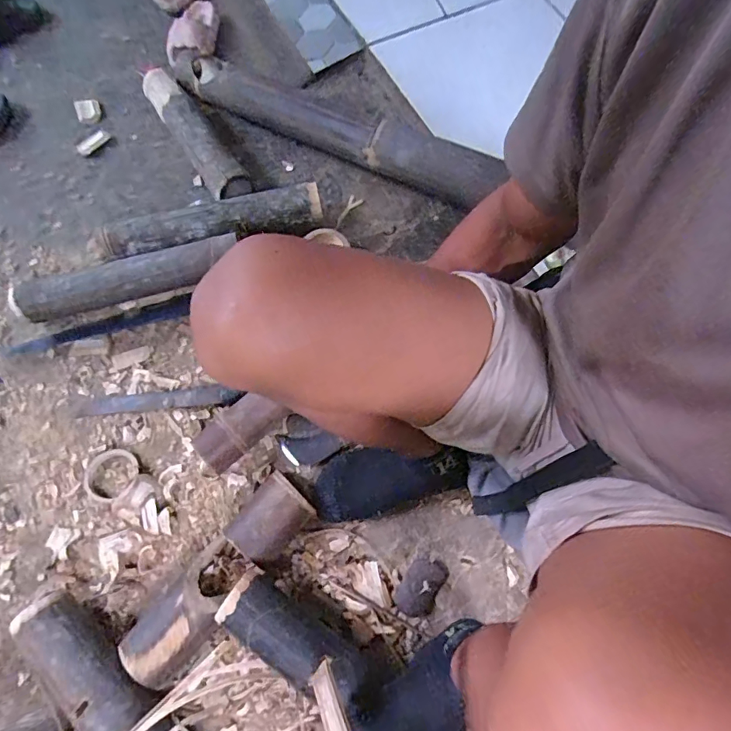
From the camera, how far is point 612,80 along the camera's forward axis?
0.723 ft

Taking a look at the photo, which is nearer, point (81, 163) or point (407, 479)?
point (407, 479)

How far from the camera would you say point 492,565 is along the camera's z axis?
615 millimetres

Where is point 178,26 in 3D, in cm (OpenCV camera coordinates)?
(-37.7, -68.5, 90.9)

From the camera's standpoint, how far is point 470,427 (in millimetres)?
408

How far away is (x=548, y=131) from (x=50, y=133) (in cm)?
94.3

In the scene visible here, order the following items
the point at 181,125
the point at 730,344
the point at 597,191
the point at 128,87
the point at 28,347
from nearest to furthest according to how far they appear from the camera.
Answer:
the point at 730,344 → the point at 597,191 → the point at 28,347 → the point at 181,125 → the point at 128,87

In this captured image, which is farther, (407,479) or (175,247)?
(175,247)

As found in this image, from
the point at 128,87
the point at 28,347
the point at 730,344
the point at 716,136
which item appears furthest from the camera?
the point at 128,87

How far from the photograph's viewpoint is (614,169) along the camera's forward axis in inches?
9.67

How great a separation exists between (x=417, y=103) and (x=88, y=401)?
0.942 metres

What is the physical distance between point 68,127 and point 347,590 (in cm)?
96.8

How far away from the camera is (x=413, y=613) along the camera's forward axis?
0.594 meters

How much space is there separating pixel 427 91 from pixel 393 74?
109mm

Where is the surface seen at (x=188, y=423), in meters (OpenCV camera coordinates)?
(-0.268, 0.088, 0.680)

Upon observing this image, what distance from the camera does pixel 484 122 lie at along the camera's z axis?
1.176m

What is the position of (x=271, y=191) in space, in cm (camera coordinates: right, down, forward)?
(-15.8, -29.3, 75.5)

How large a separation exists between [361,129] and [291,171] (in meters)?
0.148

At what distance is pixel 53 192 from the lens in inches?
31.90

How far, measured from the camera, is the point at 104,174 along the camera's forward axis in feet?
2.745

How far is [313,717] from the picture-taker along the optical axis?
54.0 centimetres

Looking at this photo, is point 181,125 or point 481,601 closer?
point 481,601

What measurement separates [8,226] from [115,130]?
0.890 feet
